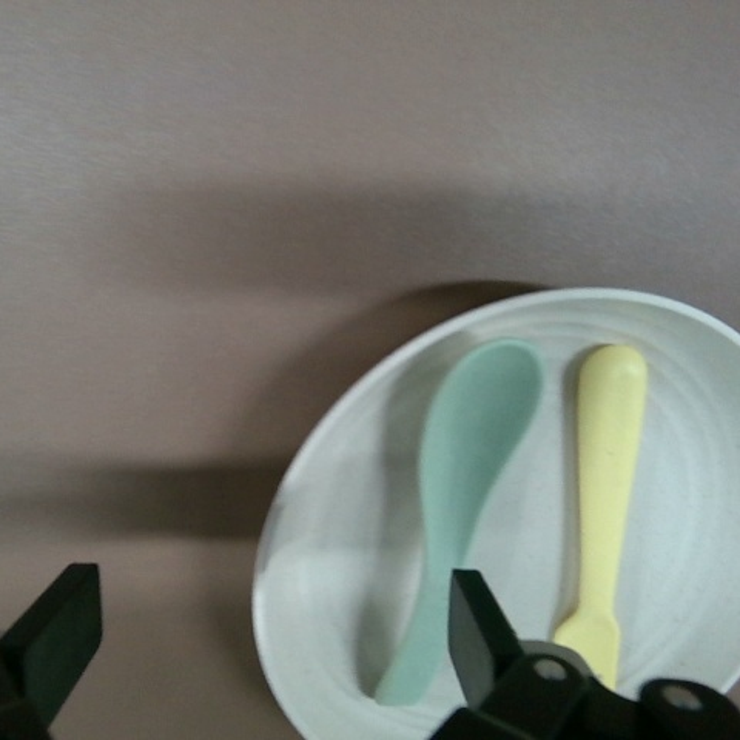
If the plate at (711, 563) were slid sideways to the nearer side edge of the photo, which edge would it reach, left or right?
right
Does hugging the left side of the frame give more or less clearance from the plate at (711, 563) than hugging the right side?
more
